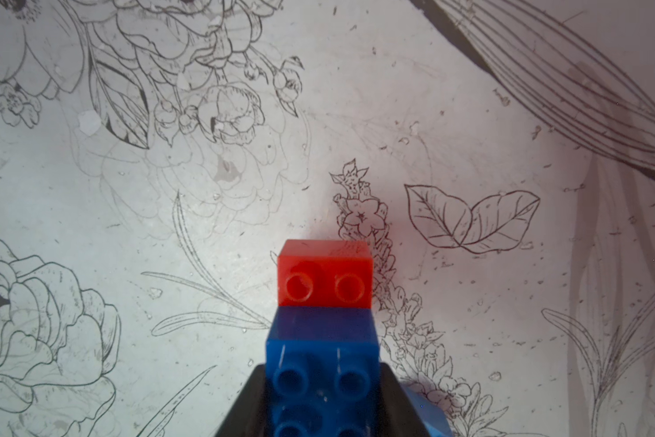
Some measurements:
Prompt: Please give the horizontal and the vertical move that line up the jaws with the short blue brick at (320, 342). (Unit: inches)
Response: left 0.0 / up 0.8

